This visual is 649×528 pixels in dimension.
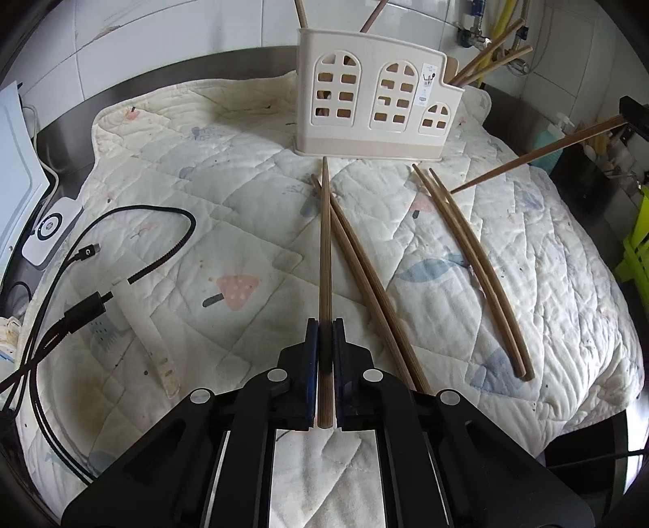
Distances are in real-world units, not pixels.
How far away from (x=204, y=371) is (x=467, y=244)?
0.709ft

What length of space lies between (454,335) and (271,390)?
0.128 metres

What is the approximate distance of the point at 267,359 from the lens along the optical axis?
0.128 metres

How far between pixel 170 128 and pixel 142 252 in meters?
0.250

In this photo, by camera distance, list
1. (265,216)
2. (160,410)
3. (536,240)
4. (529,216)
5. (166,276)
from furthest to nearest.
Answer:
1. (529,216)
2. (536,240)
3. (265,216)
4. (166,276)
5. (160,410)

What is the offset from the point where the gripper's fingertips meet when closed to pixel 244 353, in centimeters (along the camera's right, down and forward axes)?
(-4.6, 1.6, -0.2)

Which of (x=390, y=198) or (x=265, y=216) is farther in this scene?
(x=390, y=198)

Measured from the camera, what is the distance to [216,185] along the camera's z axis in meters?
0.213

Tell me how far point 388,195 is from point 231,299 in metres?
0.165

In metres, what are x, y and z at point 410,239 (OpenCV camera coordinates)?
(0.067, -0.019, 0.193)

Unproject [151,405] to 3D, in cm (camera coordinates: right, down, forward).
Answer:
(-10.1, 8.2, 9.9)

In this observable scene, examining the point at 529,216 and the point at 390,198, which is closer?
the point at 390,198

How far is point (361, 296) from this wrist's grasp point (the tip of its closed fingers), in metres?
0.037

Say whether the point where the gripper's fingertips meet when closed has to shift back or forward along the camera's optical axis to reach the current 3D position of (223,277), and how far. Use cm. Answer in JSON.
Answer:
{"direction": "forward", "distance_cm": 2.5}

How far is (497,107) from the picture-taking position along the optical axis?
0.415 m

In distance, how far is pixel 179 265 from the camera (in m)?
0.157

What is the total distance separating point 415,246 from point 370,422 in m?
0.148

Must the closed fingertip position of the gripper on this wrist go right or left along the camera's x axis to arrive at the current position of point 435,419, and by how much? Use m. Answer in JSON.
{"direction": "right", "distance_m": 0.032}

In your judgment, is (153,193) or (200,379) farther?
(153,193)

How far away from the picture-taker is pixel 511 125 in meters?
0.461

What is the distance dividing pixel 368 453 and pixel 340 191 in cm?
20.3

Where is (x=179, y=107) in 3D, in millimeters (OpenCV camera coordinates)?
(-223, -233, 275)

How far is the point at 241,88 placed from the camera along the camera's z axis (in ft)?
0.926

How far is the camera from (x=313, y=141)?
24.5 cm

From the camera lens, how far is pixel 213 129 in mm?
291

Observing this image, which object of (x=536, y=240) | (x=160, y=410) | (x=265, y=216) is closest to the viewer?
(x=160, y=410)

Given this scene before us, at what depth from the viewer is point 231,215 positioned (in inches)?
7.51
